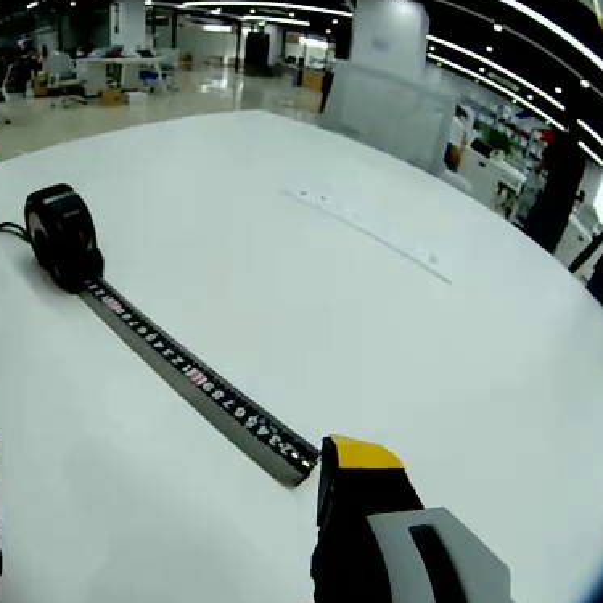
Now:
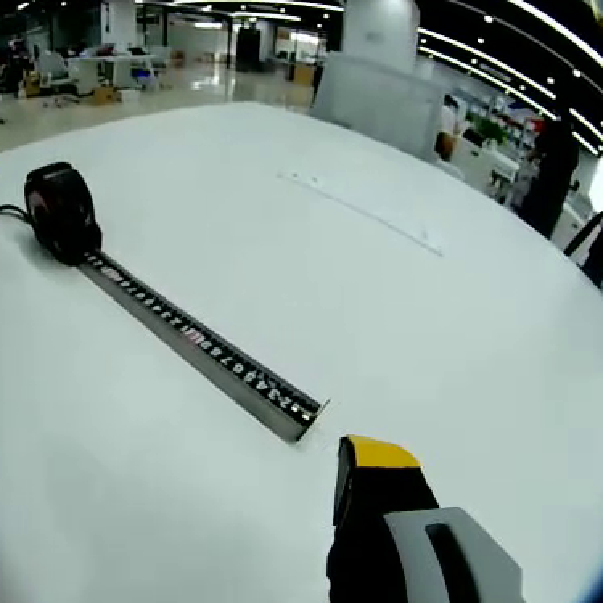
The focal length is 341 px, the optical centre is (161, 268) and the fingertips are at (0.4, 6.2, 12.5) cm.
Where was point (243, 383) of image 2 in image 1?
[244, 428]
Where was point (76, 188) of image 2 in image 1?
[76, 214]
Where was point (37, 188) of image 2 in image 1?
[37, 211]
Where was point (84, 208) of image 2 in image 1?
[84, 235]
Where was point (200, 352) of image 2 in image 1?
[201, 394]
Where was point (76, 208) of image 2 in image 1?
[76, 235]
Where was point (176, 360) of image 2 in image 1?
[176, 399]
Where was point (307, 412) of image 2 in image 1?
[307, 459]
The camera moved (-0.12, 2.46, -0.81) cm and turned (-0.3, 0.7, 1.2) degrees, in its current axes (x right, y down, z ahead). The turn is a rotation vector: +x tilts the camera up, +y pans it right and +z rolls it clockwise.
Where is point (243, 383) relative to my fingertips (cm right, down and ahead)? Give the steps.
Same point in image 1: (244, 428)
Lens distortion: too large to triangulate
Estimated depth ≈ 20.6 cm
Right of the camera ≈ 5.3 cm
Down from the camera ≈ 7.4 cm
From the fingertips = (right, down, depth) − fingertips = (5.3, 7.4, 20.6) − (0.4, 6.2, 12.5) = (4.9, 1.2, 8.1) cm
Would closing now pinch that exact spot? no
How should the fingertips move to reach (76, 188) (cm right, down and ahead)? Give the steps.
Same point in image 1: (76, 214)
Lens distortion: small
Corrected for the turn = (76, 214) rotated by (0.3, -0.7, -1.2) degrees = (70, 214)
Parallax in y = 214 − 188 = 26 px
Pixels from centre = 214 − 268 = -54 px
Depth = (focal length × move down − pixels from centre × move ahead) ÷ parallax = (341 × 2.46 − (-54) × (-0.81)) ÷ 26 = (838.86 − 43.74) ÷ 26 = 795.12 ÷ 26 = 30.6 cm
Right of the camera ≈ -7.9 cm
Down from the camera ≈ -7.5 cm
From the fingertips = (right, down, depth) − fingertips = (-7.9, -7.5, 30.6) − (0.4, 6.2, 12.5) = (-8.3, -13.7, 18.1) cm
Would closing now pinch that exact spot? no
